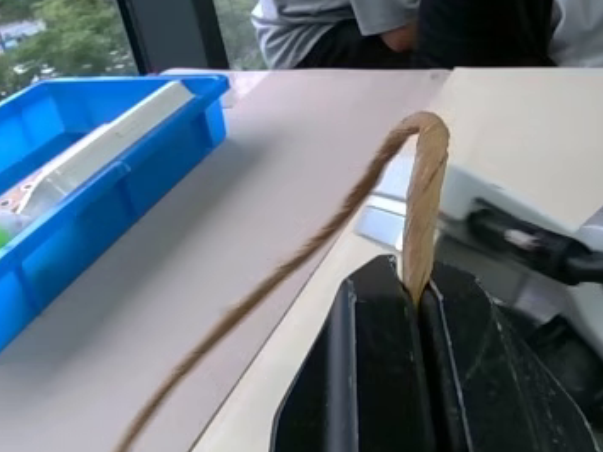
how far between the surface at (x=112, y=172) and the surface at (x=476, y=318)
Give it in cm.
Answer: Approximately 46.5 cm.
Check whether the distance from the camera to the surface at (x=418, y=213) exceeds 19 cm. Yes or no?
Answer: No
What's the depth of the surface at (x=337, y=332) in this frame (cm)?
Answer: Around 7.5 cm.
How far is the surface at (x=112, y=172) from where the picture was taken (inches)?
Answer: The camera is 20.1 in from the surface at (x=112, y=172).
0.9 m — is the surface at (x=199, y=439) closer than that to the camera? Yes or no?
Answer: Yes
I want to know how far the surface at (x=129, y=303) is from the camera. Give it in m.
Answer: I'd estimate 0.469 m.
